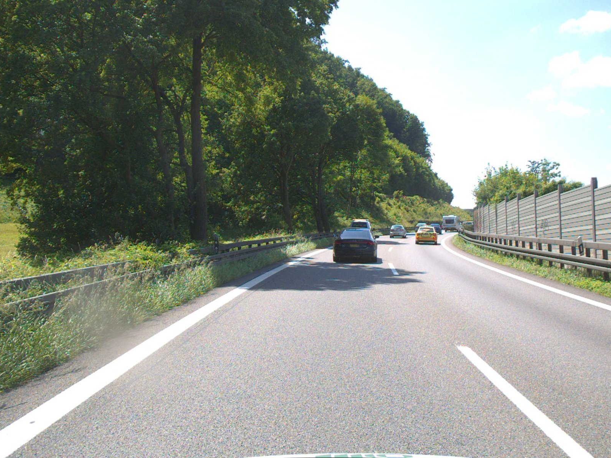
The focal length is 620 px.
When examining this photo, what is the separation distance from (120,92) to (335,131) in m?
34.1

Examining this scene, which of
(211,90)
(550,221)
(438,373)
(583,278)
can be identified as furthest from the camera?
(211,90)

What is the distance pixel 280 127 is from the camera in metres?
44.4

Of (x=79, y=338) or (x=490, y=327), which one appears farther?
(x=490, y=327)

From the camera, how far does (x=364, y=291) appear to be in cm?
1433

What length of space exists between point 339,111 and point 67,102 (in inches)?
1535

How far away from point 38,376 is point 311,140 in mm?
42480

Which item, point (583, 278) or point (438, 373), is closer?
point (438, 373)

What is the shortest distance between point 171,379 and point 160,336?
245 centimetres

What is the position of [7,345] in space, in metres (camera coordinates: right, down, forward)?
(-2.86, 1.07, 6.05)

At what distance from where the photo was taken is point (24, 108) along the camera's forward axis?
19.9 m

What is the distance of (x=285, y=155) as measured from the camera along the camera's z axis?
49384 mm

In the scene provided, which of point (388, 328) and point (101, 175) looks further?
point (101, 175)

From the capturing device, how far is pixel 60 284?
27.7ft

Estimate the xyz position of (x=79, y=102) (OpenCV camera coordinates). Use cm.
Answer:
(-762, -408, 2113)

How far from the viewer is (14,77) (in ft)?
65.4

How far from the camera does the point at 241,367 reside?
21.8 feet

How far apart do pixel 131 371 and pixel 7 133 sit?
15.4 metres

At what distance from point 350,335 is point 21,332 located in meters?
4.19

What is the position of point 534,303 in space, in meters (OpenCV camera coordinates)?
(4.80, 1.49, 12.79)

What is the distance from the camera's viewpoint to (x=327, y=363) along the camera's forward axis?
272 inches

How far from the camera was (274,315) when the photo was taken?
1060 centimetres

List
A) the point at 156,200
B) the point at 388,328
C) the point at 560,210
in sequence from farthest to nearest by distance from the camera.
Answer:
the point at 560,210, the point at 156,200, the point at 388,328
